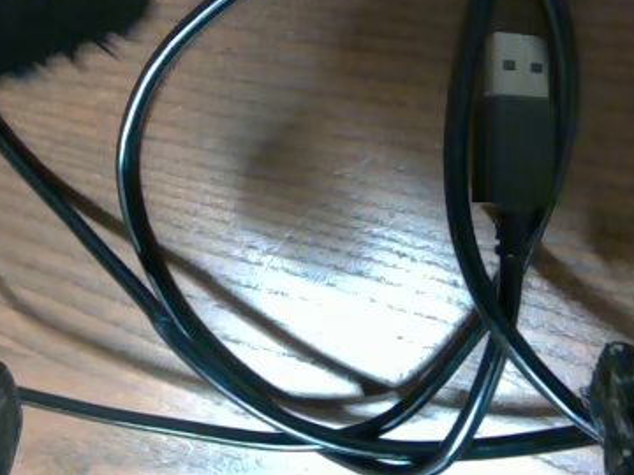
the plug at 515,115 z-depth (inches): 4.3
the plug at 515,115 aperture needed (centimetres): 1.5
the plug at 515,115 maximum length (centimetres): 3.4
